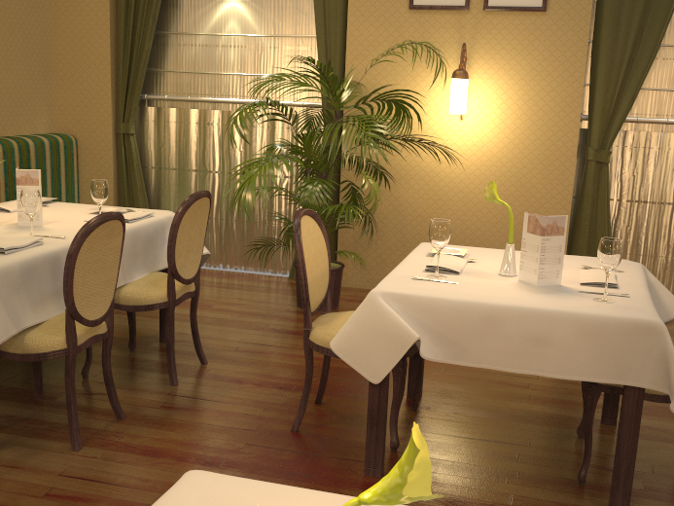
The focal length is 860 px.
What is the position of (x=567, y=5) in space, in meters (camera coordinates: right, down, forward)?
(1.52, -1.63, 5.78)

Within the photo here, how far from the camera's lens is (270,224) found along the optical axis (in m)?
6.77

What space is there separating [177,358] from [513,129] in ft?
9.37

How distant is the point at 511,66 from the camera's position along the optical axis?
5937mm

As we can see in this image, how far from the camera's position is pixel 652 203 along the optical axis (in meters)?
6.02

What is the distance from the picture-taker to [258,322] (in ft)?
17.8

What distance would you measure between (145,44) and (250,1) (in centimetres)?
86

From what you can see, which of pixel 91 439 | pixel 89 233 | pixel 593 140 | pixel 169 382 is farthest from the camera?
pixel 593 140

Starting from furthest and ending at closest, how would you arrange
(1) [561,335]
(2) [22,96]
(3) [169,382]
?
1. (2) [22,96]
2. (3) [169,382]
3. (1) [561,335]

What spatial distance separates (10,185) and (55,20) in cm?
150

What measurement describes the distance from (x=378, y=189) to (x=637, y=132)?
182 cm

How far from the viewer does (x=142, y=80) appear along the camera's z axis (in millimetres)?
6716

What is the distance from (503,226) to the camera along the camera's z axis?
614 centimetres

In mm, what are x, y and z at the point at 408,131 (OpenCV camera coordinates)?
(512, -861, 6193)

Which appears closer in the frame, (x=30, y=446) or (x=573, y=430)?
(x=30, y=446)

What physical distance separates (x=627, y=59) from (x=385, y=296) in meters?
3.43

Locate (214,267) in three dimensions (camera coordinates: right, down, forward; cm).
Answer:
(-99, 12, 696)

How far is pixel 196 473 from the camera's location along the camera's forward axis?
1.61m

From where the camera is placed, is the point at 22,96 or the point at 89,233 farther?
the point at 22,96

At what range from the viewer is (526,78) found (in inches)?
233

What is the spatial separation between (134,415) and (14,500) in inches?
34.1

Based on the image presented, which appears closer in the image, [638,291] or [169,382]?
[638,291]

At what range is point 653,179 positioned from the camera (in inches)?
236
